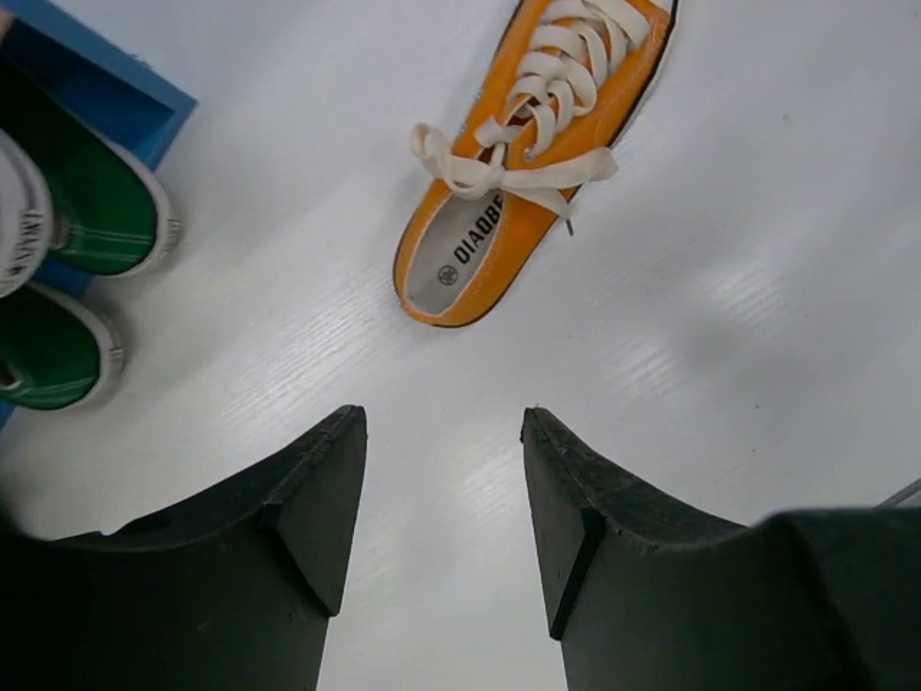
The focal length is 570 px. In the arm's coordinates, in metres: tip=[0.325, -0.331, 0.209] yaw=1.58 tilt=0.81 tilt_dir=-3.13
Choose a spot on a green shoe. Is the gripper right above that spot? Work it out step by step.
Green shoe: pixel (62, 356)
Where the gripper would land: (459, 355)
Gap right in the picture ≈ -0.208 m
Gap up in the picture ≈ 0.006 m
Picture right, in the arm's axes = (cos(yaw), sin(yaw)) = (cos(1.58), sin(1.58)) = (-0.009, 1.000)
Picture up, in the arm's axes = (-sin(yaw), cos(yaw)) = (-1.000, -0.009)
Move = gap right · picture right + gap up · picture up = -0.208 · (-0.009, 1.000) + 0.006 · (-1.000, -0.009) = (-0.004, -0.208) m
Goal = tip + move = (0.325, -0.331) + (-0.004, -0.208) = (0.321, -0.539) m
Distance to move = √((-0.004)² + (-0.208)²) = 0.208 m
Lined up (within 0.02 m)? 0.208 ≥ 0.02, so no
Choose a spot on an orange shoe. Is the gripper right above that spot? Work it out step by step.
Orange shoe: pixel (577, 61)
Where the gripper would land: (459, 355)
Gap right in the picture ≈ 0.061 m
Gap up in the picture ≈ 0.149 m
Picture right, in the arm's axes = (cos(yaw), sin(yaw)) = (cos(1.58), sin(1.58)) = (-0.009, 1.000)
Picture up, in the arm's axes = (-sin(yaw), cos(yaw)) = (-1.000, -0.009)
Move = gap right · picture right + gap up · picture up = 0.061 · (-0.009, 1.000) + 0.149 · (-1.000, -0.009) = (-0.150, 0.060) m
Goal = tip + move = (0.325, -0.331) + (-0.150, 0.060) = (0.175, -0.271) m
Distance to move = √((-0.150)² + 0.060²) = 0.162 m
Lined up (within 0.02 m)? 0.162 ≥ 0.02, so no
